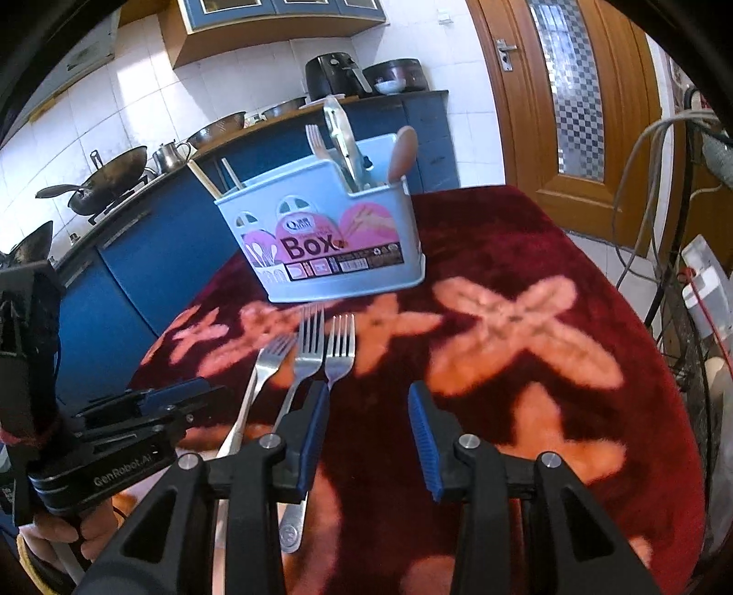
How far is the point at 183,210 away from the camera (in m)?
0.561

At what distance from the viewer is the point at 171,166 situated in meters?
0.742

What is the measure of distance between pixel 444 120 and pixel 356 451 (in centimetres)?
160.6

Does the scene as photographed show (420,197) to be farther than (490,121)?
No

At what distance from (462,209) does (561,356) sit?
29.5 cm

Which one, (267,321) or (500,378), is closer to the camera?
(500,378)

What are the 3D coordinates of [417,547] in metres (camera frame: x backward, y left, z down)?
(-0.104, -0.025, 0.114)

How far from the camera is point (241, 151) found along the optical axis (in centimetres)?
61.0

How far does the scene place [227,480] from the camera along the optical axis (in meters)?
0.064

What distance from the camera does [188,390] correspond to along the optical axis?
166mm

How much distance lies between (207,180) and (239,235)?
0.244 ft

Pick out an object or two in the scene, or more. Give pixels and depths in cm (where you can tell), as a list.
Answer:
- forks (339, 347): 22.6 cm
- wooden door (573, 92)
- red cloth (526, 320): 19.7 cm

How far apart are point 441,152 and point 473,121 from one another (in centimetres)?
26.9

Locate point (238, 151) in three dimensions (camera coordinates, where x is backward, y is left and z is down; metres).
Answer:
(-0.605, 0.349, -0.452)

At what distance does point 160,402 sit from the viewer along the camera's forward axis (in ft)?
0.477

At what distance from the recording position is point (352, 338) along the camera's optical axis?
22.8 cm

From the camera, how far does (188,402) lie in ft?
0.457

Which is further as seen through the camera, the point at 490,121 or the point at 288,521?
the point at 490,121
